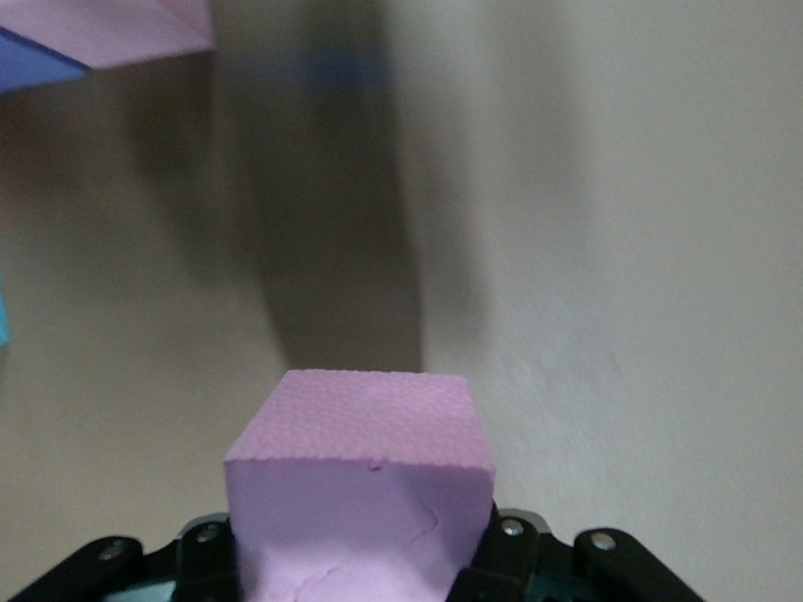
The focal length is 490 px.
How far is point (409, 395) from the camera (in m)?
0.150
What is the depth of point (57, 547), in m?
0.262
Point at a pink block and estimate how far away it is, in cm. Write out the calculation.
Location: (360, 470)
Endpoints: (227, 485), (492, 485)
Size in the image = 492 - 227 = 265 px
Physical size ~ 6.1 cm
Depth = focal length * physical size / size in the image = 490 * 6.1 / 265 = 11.3 cm
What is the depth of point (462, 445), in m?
0.120
